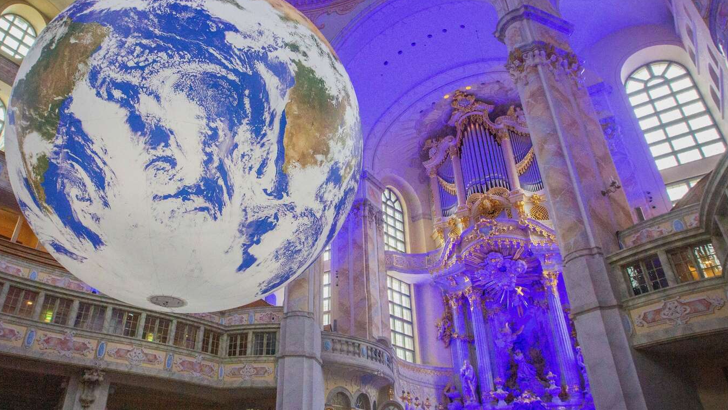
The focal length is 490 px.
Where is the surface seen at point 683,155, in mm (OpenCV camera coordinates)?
(10555, -1733, 17910)

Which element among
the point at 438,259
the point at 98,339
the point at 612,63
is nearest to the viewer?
the point at 98,339

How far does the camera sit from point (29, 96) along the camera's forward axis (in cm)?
320

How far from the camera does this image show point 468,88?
2356 centimetres

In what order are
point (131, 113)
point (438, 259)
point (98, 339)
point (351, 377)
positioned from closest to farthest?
point (131, 113) < point (98, 339) < point (351, 377) < point (438, 259)

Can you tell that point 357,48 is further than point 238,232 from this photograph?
Yes

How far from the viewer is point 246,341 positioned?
14612 millimetres

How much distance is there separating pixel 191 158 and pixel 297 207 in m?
0.86

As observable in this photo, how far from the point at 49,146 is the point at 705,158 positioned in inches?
764

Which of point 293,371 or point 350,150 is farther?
point 293,371

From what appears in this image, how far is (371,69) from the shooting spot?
20.9m

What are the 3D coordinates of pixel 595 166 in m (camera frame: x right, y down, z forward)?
(5.29, -0.92, 12.20)

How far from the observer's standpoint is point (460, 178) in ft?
78.9

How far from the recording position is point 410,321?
75.6 feet

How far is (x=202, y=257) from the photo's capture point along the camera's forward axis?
3.30 m

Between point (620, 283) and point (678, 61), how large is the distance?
40.7 ft

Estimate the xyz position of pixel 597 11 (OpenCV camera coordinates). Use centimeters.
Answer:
(833, -705, 1866)

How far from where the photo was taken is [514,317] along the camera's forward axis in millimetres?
21553

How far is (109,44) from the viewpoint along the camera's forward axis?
316 cm

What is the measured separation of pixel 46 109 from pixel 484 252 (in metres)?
19.4

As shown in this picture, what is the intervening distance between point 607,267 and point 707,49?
9386 mm

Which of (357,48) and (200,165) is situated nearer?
(200,165)

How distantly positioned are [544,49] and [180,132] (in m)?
12.6
